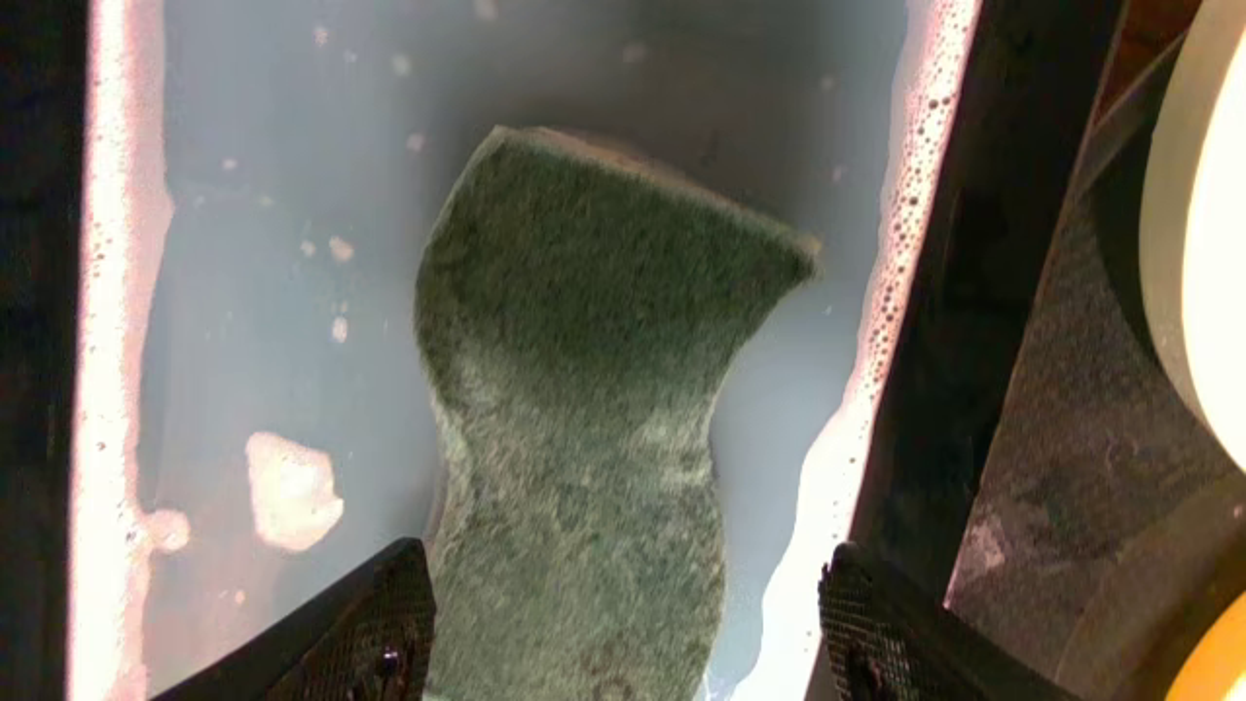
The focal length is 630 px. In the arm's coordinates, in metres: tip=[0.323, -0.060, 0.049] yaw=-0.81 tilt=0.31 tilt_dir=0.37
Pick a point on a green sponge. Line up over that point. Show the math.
Green sponge: at (586, 429)
Going straight down, the gripper lands at: (601, 480)
Gap right in the image ≈ -0.003 m
Gap up in the image ≈ 0.011 m
Image right, in the arm's axes = (cos(yaw), sin(yaw)) = (cos(-0.81), sin(-0.81)) = (0.689, -0.724)
Image up, in the arm's axes = (-sin(yaw), cos(yaw)) = (0.724, 0.689)
Move = gap right * image right + gap up * image up = -0.003 * (0.689, -0.724) + 0.011 * (0.724, 0.689) = (0.006, 0.010) m
New position = tip + move = (0.323, -0.060) + (0.006, 0.010) = (0.329, -0.050) m
Distance to move = sqrt(0.006^2 + 0.010^2) = 0.012 m
Lined up already (within 0.02 m)? 0.012 < 0.02, so yes
